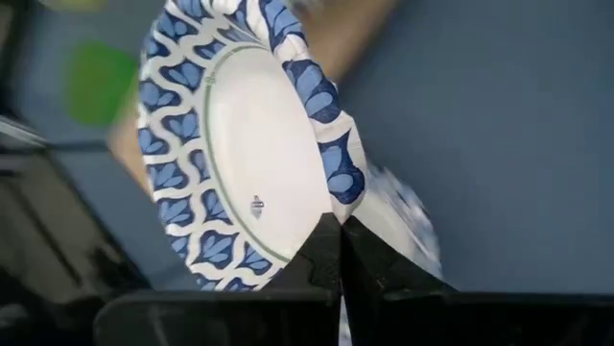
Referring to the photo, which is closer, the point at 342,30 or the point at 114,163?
the point at 342,30

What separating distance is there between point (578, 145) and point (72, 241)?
2.379 ft

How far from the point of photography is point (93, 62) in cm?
50.4

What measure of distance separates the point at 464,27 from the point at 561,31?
0.234 ft

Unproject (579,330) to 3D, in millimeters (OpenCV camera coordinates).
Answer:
(31, 18, 36)

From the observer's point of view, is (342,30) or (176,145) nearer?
(176,145)

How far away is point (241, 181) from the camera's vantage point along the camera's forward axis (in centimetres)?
19.3

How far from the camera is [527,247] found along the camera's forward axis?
26.3 cm

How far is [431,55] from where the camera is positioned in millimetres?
290

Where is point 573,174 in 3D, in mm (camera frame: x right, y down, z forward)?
(211, 0, 247)

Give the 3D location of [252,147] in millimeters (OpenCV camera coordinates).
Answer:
(-34, -15, 182)

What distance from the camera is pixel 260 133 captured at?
17.6cm

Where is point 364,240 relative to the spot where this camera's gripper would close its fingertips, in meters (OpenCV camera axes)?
(0.004, -0.001, -0.027)

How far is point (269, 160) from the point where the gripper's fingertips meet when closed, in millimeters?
78

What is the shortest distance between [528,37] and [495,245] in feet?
0.584

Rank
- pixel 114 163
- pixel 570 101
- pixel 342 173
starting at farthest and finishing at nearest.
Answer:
pixel 114 163 > pixel 570 101 > pixel 342 173

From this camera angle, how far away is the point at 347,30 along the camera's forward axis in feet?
0.914

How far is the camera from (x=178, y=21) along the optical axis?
0.161 meters

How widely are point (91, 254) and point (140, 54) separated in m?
0.347

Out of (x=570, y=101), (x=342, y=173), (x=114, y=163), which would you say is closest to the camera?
(x=342, y=173)

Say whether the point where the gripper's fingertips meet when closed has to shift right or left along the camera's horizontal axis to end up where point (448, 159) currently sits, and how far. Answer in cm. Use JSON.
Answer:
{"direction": "right", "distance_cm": 11.7}

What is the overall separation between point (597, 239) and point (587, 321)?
0.286m

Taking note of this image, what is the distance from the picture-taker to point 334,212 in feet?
0.338

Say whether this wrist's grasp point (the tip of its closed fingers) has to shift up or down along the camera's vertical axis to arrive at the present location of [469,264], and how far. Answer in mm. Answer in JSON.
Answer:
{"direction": "down", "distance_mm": 64}

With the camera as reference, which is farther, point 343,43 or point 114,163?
point 114,163

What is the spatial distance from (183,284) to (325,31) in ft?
1.231

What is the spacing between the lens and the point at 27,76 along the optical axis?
59.0cm
